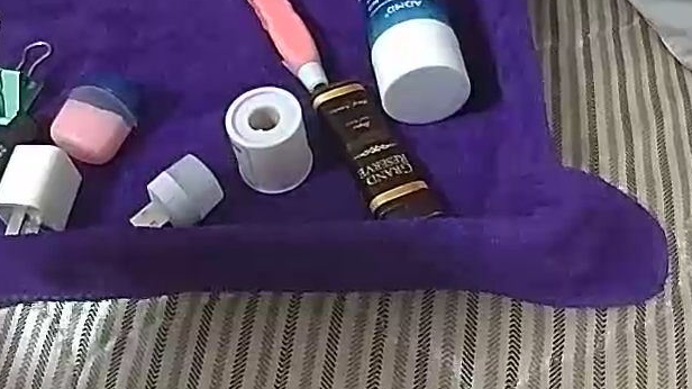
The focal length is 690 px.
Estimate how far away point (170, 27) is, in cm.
31.6
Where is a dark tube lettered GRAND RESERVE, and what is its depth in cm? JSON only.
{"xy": [383, 163], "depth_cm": 26.1}
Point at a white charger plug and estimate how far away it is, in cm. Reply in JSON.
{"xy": [36, 187], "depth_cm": 24.4}
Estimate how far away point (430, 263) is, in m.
0.231
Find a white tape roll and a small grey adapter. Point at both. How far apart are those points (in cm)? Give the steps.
White tape roll: at (265, 139), depth ≈ 24.6 cm
Small grey adapter: at (180, 192), depth ≈ 24.9 cm
Difference in the image plane ≈ 3.8 cm
Depth difference = 24.9 - 24.6 = 0.3 cm
Straight-line distance = √(difference in the image plane² + depth difference²) = √(3.8² + 0.3²) = 3.8 cm
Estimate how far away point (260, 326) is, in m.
0.247
